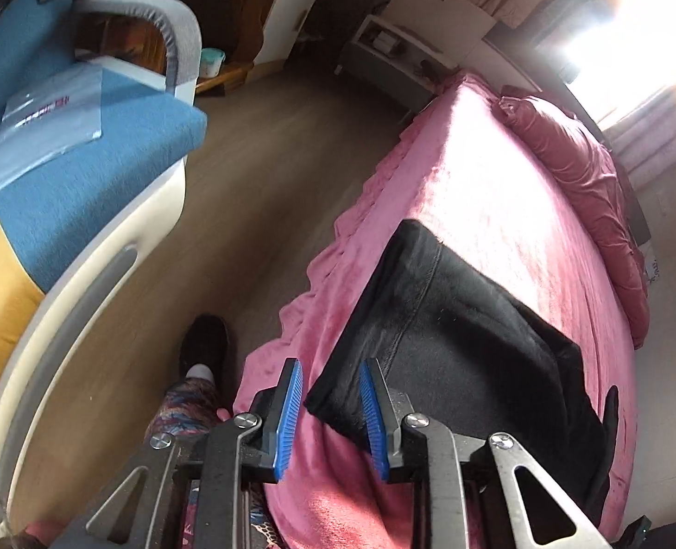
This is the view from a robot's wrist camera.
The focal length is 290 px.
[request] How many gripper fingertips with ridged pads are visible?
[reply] Two fingertips
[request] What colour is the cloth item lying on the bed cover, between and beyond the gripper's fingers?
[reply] The cloth item is black.
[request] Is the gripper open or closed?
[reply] Open
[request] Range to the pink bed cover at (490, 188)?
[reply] About 41.8 cm
